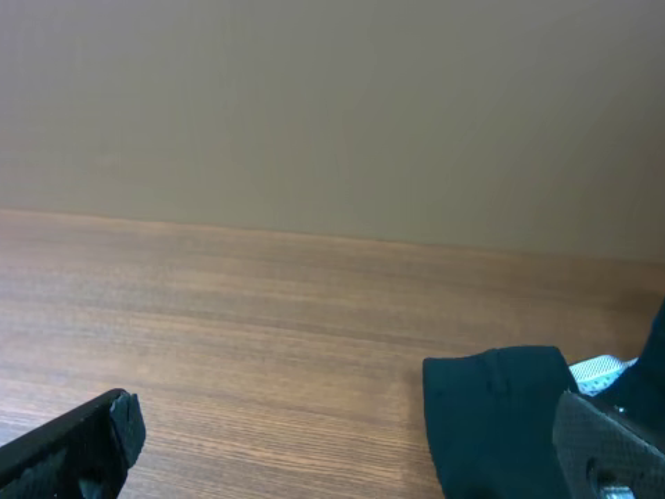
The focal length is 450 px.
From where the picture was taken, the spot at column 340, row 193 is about 60.9 cm away.
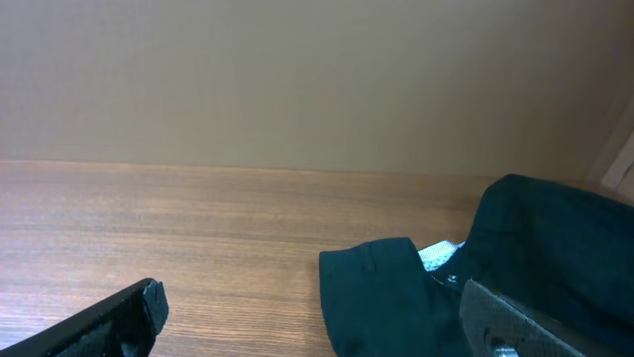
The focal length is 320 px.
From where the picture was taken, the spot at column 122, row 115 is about 59.0 cm away.
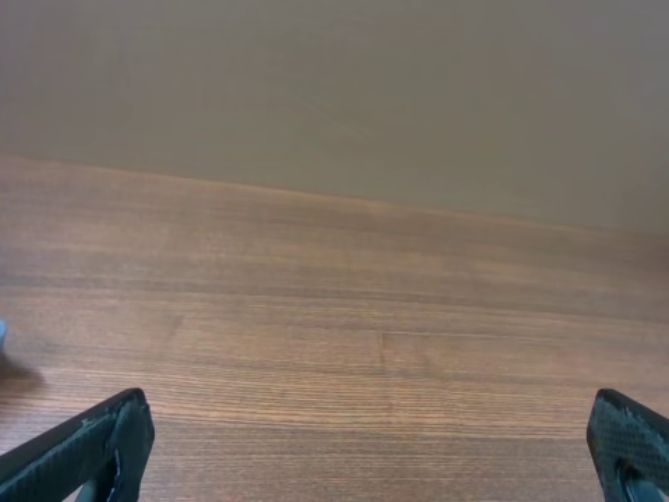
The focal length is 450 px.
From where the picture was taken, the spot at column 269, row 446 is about 28.0 cm away.
